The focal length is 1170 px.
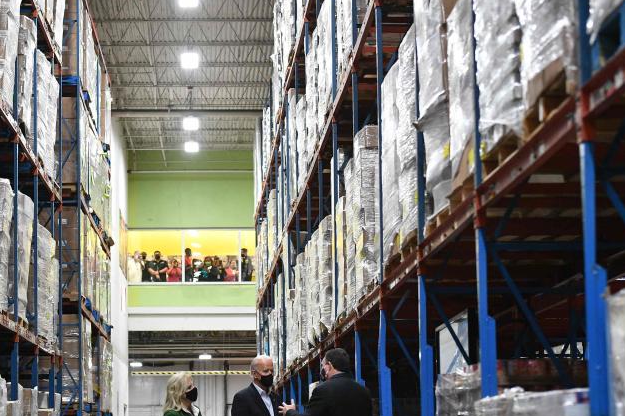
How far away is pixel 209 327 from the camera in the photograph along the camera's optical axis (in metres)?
32.7

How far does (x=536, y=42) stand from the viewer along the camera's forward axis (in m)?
4.88

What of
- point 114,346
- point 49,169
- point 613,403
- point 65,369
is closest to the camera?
point 613,403

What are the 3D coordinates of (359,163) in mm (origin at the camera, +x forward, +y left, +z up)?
(9653, -386, 366)

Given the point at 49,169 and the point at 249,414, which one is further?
the point at 49,169

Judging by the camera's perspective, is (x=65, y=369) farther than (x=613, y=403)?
Yes

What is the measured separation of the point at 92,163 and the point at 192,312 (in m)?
14.3

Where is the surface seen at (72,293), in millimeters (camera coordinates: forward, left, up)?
(17170, 3551, -1266)

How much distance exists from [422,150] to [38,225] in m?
7.22

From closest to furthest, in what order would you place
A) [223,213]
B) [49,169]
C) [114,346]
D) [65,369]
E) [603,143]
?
1. [603,143]
2. [49,169]
3. [65,369]
4. [114,346]
5. [223,213]

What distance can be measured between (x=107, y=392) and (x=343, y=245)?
1271cm

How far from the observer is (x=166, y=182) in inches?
1353

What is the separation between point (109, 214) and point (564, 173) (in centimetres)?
1871

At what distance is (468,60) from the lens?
6.06 metres

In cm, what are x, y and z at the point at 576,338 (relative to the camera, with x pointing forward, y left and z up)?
(963, -214, -106)

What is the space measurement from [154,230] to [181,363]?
276 inches

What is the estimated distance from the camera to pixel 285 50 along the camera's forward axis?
16654 mm

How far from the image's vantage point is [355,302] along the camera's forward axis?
9.96 meters

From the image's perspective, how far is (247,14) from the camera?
23.9 meters

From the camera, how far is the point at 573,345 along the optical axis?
859cm

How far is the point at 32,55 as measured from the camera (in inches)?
499

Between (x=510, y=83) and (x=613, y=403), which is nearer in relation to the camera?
(x=613, y=403)

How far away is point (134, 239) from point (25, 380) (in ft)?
60.5
